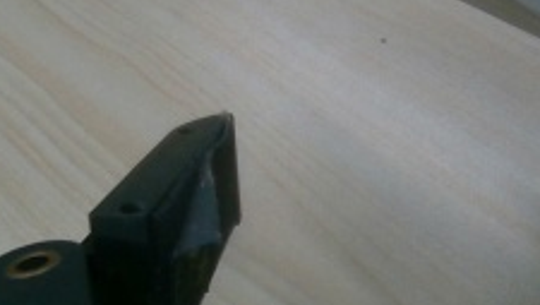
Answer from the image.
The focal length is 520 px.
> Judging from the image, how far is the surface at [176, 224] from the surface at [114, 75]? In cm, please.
about 10.9 cm
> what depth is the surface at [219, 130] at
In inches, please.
about 3.6 in
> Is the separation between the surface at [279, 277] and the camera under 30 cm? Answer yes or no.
yes
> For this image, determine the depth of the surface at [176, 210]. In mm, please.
about 73 mm
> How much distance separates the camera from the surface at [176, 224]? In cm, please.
about 7.3 cm
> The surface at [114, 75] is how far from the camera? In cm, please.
about 17.0 cm
